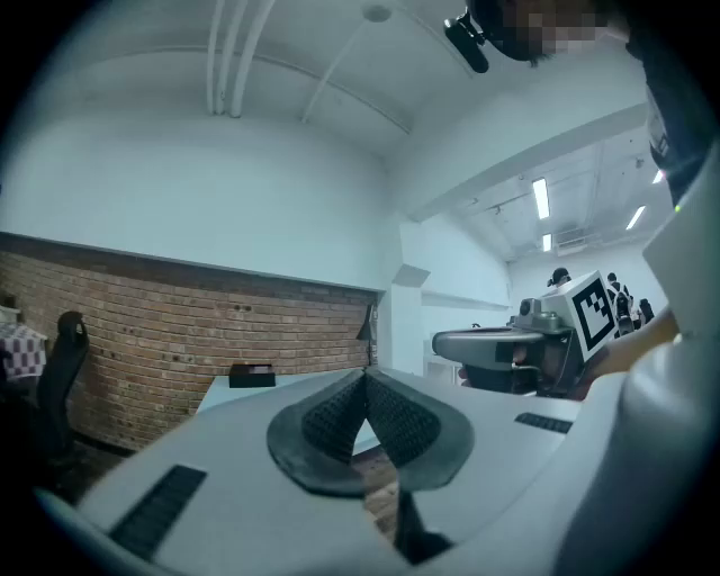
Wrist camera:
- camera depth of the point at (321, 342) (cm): 122.5
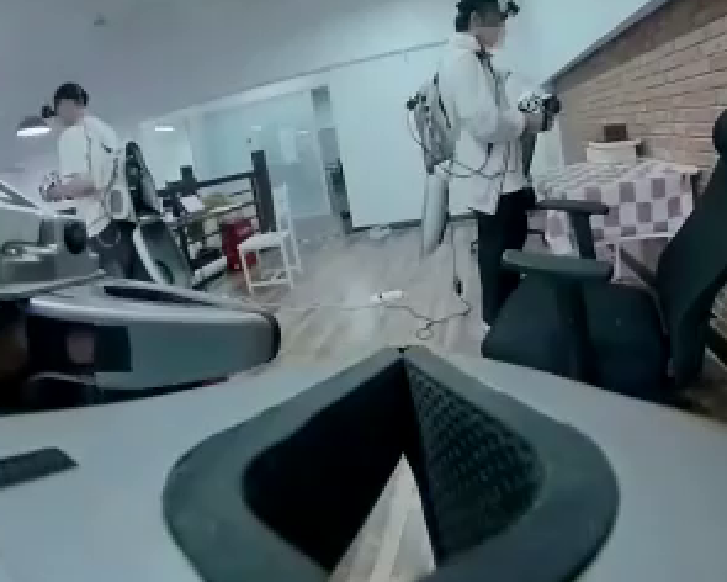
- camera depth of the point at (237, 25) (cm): 382.5
